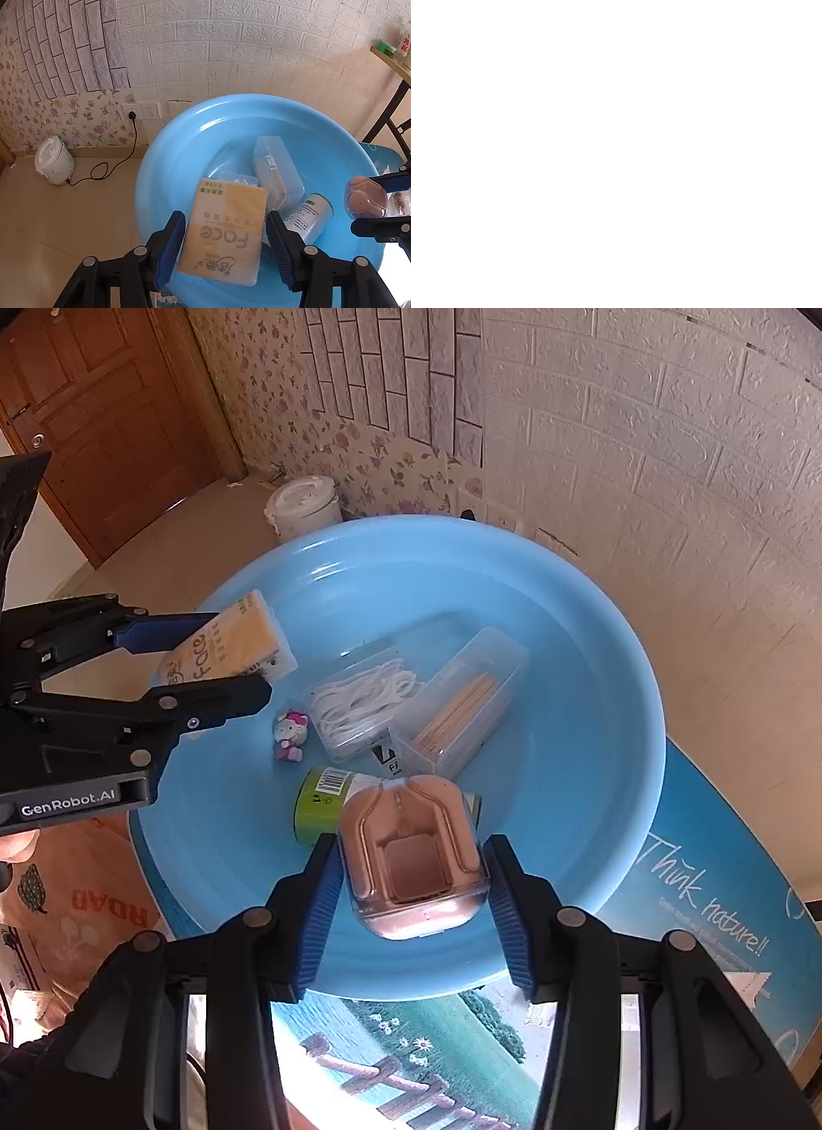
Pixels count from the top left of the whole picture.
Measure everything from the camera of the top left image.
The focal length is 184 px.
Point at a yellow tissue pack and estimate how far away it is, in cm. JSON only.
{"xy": [226, 228], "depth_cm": 10.2}
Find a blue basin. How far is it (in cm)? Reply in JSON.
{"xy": [154, 174], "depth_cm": 14.9}
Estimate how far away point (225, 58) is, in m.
0.518
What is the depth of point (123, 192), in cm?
81.5
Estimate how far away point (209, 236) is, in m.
0.100
